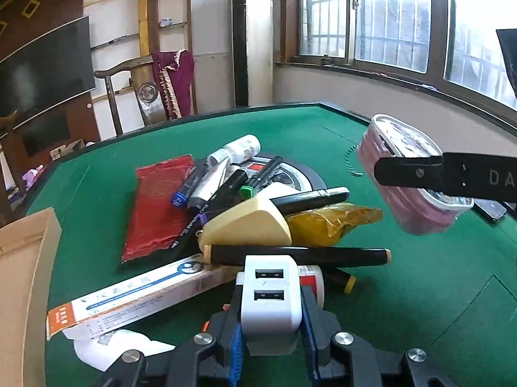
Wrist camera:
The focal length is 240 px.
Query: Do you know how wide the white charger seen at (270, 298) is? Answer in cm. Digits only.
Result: 2.4
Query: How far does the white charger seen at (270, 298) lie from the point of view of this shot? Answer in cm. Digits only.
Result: 9.8
